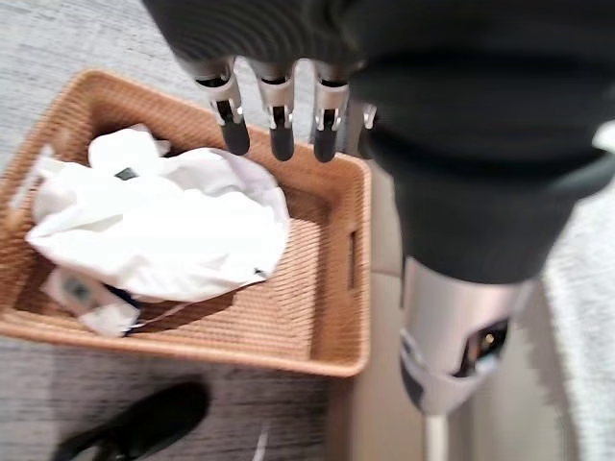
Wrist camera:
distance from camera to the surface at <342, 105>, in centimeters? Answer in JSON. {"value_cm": 14.3}
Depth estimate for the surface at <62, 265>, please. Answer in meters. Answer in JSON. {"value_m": 0.308}
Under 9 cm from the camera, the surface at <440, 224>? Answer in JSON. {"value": true}
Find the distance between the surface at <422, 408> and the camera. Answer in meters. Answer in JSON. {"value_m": 0.106}
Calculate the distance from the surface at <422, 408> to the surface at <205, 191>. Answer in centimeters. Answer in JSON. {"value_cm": 38.5}
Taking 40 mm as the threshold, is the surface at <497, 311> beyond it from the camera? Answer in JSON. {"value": true}
